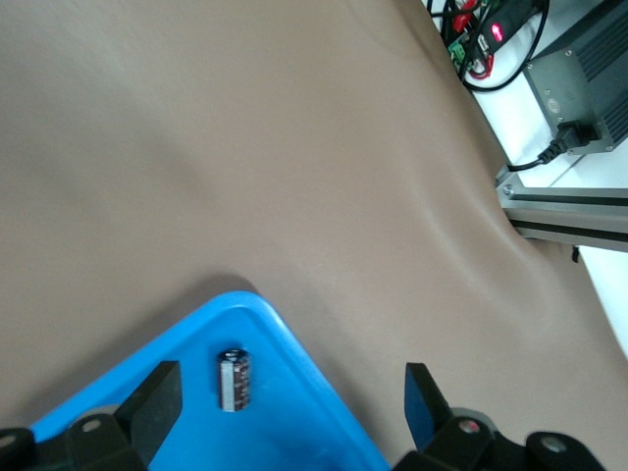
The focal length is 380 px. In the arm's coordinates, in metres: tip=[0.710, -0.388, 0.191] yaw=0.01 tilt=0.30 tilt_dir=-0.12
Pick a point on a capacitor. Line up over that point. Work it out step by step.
Capacitor: pixel (234, 362)
Where the gripper would land: (247, 291)
Offset right in the image ≈ -0.014 m
Offset up in the image ≈ -0.068 m
Image right, in the arm's axes = (cos(yaw), sin(yaw)) = (cos(0.01), sin(0.01)) = (1.000, 0.010)
Image up, in the arm's axes = (-sin(yaw), cos(yaw)) = (-0.010, 1.000)
Move = offset right · image right + offset up · image up = -0.014 · (1.000, 0.010) + (-0.068) · (-0.010, 1.000) = (-0.013, -0.068) m
Goal = tip + move = (0.710, -0.388) + (-0.013, -0.068) = (0.697, -0.456) m
Distance to move = √((-0.013)² + (-0.068)²) = 0.069 m
Lined up to begin with (within 0.02 m)? 0.069 ≥ 0.02, so no
